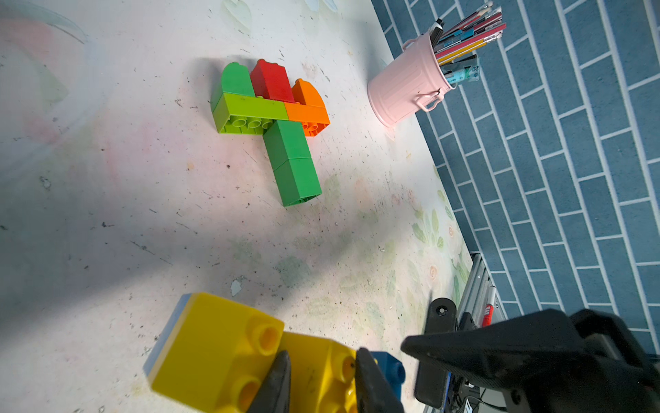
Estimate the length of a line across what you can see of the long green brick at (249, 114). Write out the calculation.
True size: about 7.0 cm
Edge pixels: (212, 112), (287, 116)
Apparent size = sqrt((287 - 212)^2 + (116 - 112)^2) = 75 px
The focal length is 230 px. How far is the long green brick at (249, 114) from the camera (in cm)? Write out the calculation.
Depth = focal length * true size / apparent size = 230 * 7.0 / 75 = 21.5 cm
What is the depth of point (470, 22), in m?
0.345
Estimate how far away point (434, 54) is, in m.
0.371
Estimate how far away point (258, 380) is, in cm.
7.7
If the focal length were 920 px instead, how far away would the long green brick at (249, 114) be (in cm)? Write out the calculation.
Depth = focal length * true size / apparent size = 920 * 7.0 / 75 = 85.9 cm
